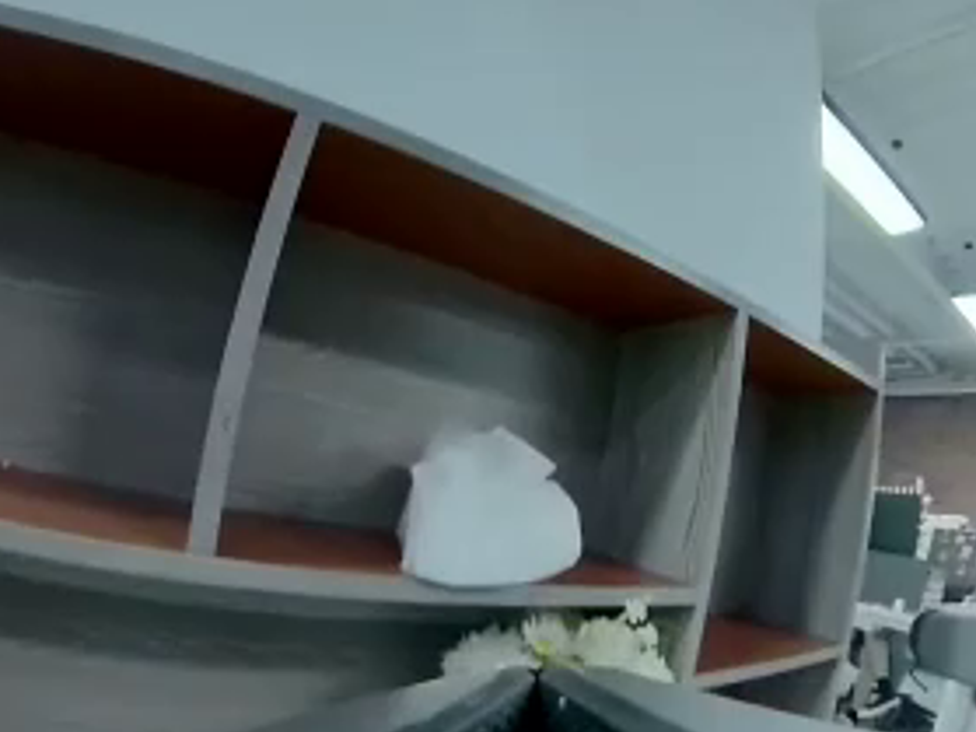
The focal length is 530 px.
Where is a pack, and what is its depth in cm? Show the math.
Location: (494, 509)
Edges: (481, 432), (493, 586)
Apparent span = √((493 − 481)² + (586 − 432)²) = 154 px
Real span ≈ 8.0 cm
Distance from the camera = focal length × real span ÷ apparent span = 530 × 8.0 ÷ 154 = 27.5 cm
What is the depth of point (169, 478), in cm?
28.9
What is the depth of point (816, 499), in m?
0.531
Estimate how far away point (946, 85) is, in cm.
160.8
